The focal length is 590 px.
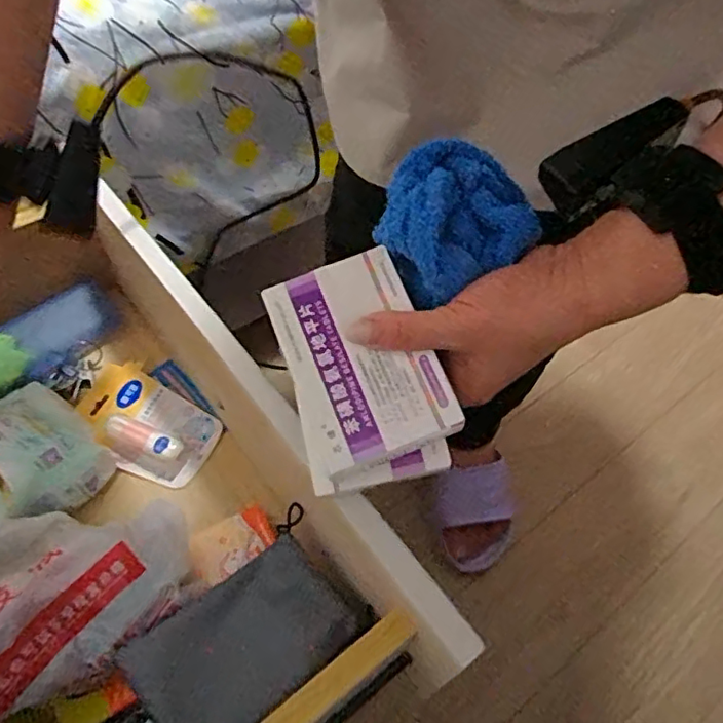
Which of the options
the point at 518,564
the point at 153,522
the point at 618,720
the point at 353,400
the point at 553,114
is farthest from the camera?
the point at 518,564

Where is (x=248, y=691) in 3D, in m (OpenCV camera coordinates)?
(-0.064, 0.187, 0.335)

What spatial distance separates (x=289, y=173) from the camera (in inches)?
27.01

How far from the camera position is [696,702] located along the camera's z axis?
66.0 cm

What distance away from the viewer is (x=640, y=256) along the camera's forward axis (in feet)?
0.84

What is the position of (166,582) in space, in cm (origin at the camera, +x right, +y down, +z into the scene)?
(-11.5, 13.1, 35.0)

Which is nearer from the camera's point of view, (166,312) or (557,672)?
(166,312)

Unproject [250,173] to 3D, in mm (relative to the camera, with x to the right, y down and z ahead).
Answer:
(-122, -207, 650)

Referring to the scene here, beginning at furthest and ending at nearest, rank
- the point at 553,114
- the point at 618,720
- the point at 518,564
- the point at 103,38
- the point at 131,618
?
the point at 518,564, the point at 618,720, the point at 103,38, the point at 553,114, the point at 131,618

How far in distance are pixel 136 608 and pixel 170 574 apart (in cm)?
2.5

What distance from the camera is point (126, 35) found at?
19.92 inches

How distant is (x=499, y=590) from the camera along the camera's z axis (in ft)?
2.39

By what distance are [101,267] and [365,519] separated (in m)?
0.38

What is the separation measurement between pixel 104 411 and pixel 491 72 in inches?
15.40

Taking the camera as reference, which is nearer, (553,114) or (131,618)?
(131,618)

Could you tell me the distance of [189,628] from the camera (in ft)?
1.14

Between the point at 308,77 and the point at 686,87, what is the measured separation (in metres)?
0.39

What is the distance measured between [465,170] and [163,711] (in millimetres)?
335

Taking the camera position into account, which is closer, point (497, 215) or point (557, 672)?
point (497, 215)

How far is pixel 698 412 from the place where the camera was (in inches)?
34.48

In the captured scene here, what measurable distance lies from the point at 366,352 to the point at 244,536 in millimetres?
187

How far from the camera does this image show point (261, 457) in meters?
0.48

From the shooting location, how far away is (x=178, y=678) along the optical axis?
1.095ft
